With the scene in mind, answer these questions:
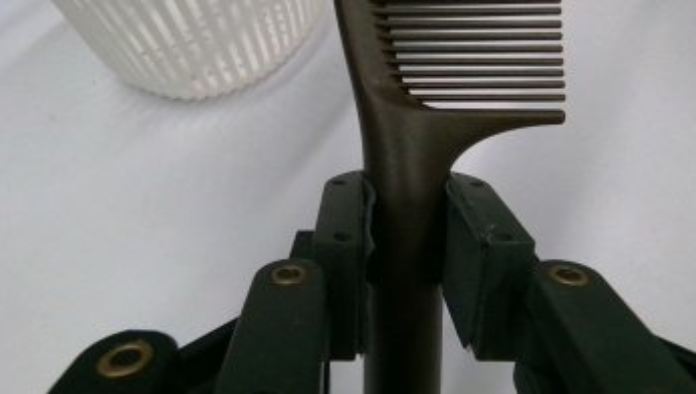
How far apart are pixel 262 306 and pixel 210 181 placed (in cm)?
14.3

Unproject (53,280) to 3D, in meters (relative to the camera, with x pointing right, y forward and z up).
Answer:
(-0.119, 0.182, -0.034)

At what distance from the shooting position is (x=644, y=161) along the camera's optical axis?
0.19 m

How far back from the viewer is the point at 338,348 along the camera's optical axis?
0.08 meters

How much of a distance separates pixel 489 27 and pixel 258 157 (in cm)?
12.9

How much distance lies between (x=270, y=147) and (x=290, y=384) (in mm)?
162

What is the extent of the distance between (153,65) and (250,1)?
5.2cm

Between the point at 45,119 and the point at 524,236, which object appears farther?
the point at 45,119

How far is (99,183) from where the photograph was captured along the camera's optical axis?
0.20 metres

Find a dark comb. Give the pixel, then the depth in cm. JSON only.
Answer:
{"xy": [405, 159], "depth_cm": 9.7}

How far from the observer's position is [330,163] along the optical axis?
19.9 centimetres

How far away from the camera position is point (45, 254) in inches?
7.39

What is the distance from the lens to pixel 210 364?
0.226ft

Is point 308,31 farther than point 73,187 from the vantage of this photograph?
Yes

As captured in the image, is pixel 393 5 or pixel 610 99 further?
pixel 610 99

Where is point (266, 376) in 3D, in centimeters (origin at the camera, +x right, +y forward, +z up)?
(-1.0, 5.3, -2.2)

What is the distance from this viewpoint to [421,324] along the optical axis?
0.10 meters

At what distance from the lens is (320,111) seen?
0.21 meters
